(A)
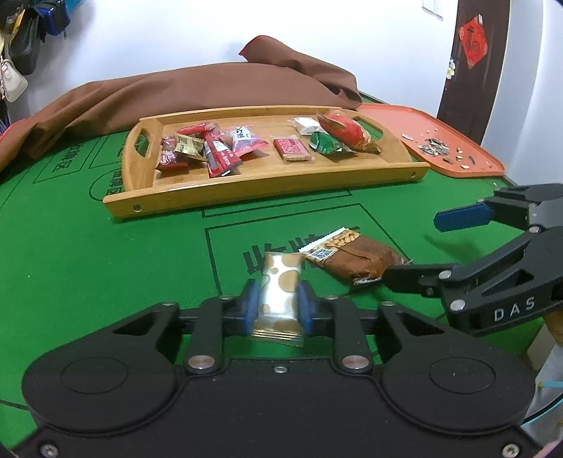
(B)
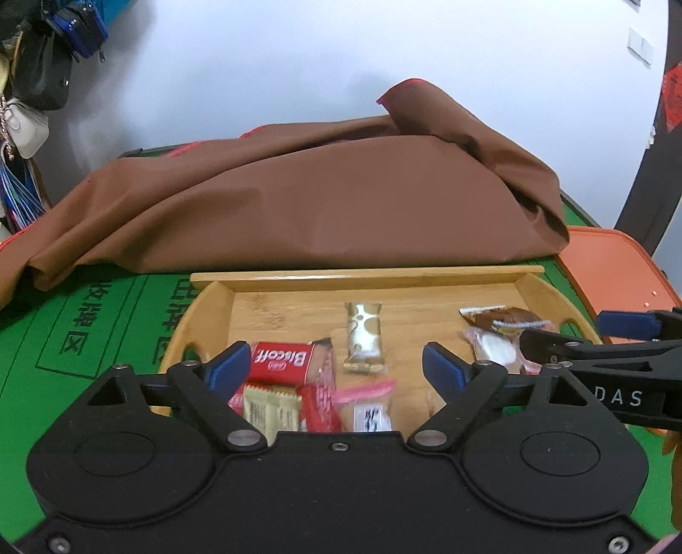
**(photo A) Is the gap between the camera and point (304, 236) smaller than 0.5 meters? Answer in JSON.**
{"estimate": true}

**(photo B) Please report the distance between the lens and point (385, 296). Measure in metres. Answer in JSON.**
{"estimate_m": 0.296}

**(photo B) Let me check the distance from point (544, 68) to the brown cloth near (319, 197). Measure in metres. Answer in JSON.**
{"estimate_m": 0.840}

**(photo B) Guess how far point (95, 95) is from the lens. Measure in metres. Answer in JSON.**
{"estimate_m": 0.582}

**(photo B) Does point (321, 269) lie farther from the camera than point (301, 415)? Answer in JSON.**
{"estimate": true}

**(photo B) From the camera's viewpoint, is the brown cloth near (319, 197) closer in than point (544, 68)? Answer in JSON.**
{"estimate": true}

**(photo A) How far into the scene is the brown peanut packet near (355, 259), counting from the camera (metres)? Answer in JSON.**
{"estimate_m": 0.186}

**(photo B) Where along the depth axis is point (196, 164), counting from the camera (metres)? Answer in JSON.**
{"estimate_m": 0.325}

